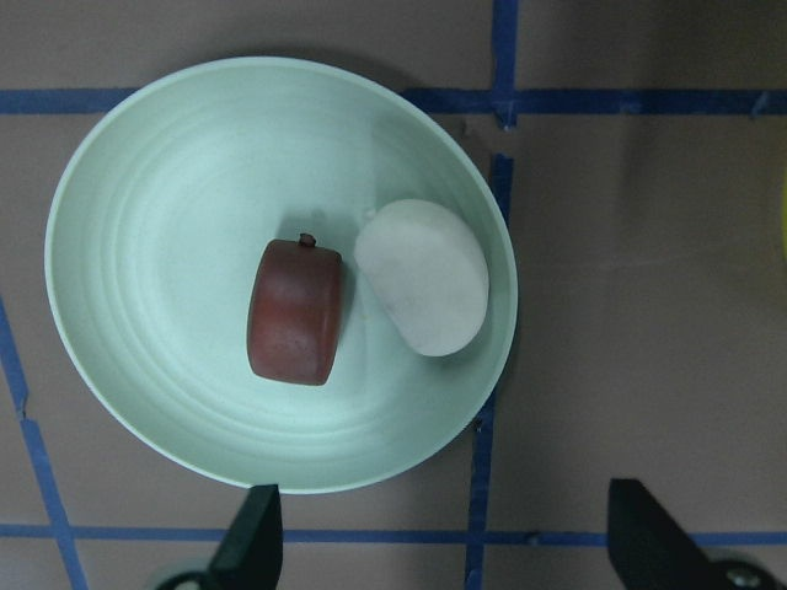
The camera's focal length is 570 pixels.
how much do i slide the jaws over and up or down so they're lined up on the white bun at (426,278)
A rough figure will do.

2 millimetres left and 58 millimetres up, roughly.

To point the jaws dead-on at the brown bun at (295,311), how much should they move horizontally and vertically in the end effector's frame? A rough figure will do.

It's 53 millimetres left and 44 millimetres up.

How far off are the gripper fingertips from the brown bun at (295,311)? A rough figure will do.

99 millimetres in a straight line.

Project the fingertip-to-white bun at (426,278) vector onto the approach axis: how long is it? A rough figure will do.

Approximately 66 millimetres.

